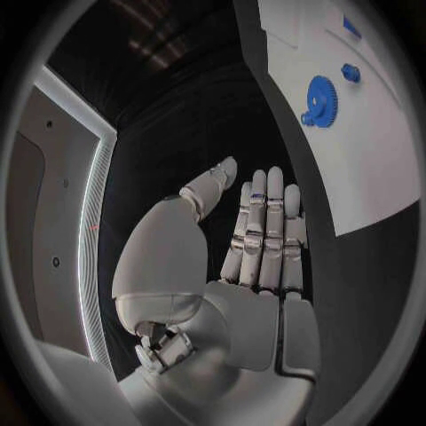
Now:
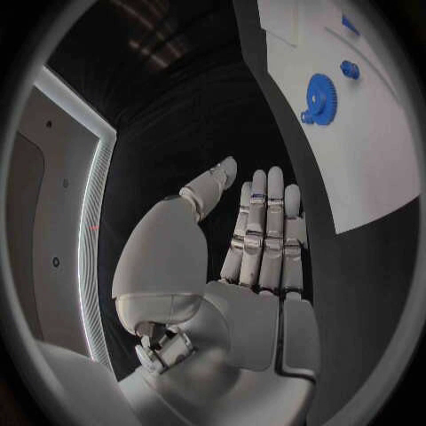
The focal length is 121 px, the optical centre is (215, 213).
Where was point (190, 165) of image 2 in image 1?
[190, 165]
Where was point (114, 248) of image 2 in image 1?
[115, 248]
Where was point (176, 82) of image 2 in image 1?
[176, 83]
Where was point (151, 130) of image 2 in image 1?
[151, 131]
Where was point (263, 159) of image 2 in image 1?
[263, 159]
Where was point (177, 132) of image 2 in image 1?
[178, 132]
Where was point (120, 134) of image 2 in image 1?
[120, 134]
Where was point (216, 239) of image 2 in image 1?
[217, 239]
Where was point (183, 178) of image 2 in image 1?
[183, 178]
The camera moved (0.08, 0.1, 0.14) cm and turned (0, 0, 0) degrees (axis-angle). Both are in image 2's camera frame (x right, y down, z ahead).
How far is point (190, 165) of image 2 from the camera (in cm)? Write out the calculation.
In image 1: (190, 165)
Lens distortion: too large to triangulate
Depth: about 73.4 cm
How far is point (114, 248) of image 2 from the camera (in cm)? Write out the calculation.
In image 1: (115, 248)
Lens distortion: too large to triangulate
Depth: about 91.6 cm
